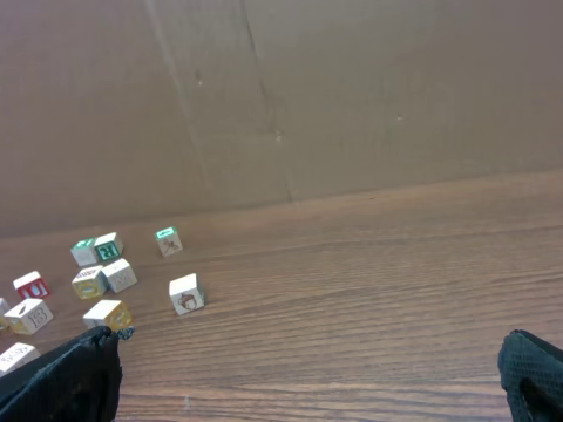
Need the left-right offset of the cube located at (185, 288) wrt the fingertips.
14.9 centimeters left
How far forward is the cube located at (185, 288), measured from the fingertips along where the gripper points?
27.2 centimeters
